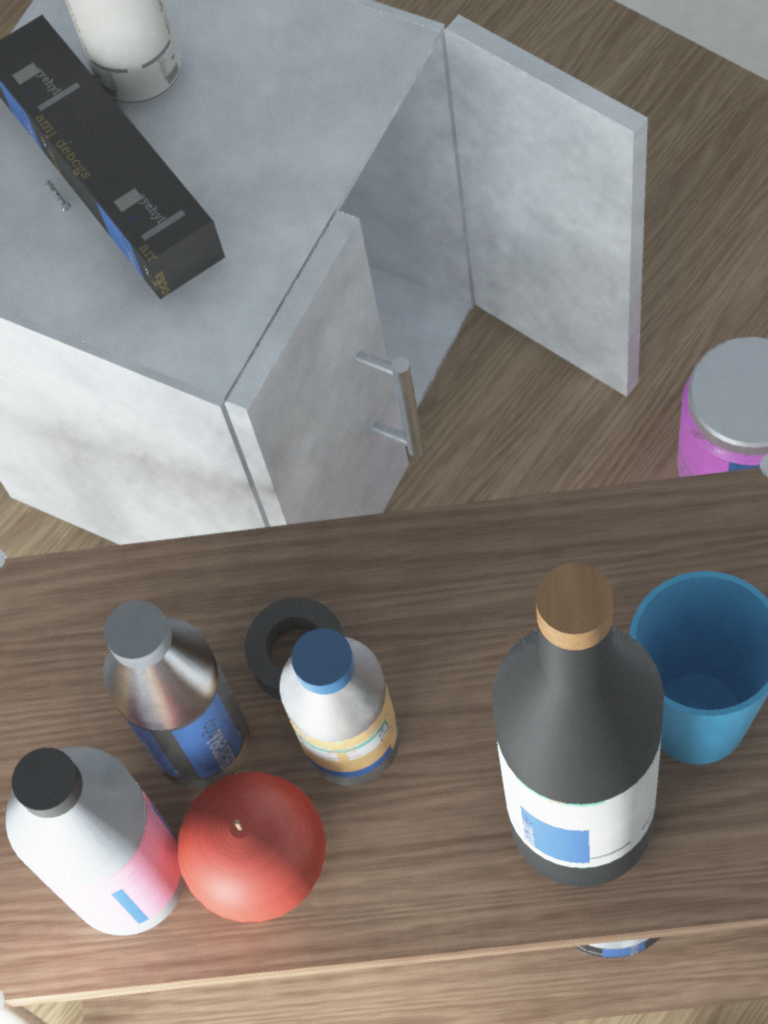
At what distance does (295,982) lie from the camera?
120.3 centimetres

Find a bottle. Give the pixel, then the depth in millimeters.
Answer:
(340, 707), 949 millimeters

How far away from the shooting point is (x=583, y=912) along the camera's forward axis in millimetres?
996

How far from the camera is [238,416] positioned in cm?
105.1

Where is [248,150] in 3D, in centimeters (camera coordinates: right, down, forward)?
(-7.9, -21.0, 111.2)

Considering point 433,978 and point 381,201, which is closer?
point 433,978

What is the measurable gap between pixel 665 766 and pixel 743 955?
22.1cm

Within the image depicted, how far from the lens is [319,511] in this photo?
4.001ft

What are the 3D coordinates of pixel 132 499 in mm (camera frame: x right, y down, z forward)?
(-165, -8, 1259)

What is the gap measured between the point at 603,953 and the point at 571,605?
0.493m

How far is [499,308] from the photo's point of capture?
4.573 feet

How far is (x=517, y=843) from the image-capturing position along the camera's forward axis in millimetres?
1004

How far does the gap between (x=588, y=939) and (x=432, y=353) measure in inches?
20.96

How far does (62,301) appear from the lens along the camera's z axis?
1081mm

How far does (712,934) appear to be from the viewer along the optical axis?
1189mm

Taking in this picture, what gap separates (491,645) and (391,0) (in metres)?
0.690

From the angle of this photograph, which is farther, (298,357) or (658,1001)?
(658,1001)
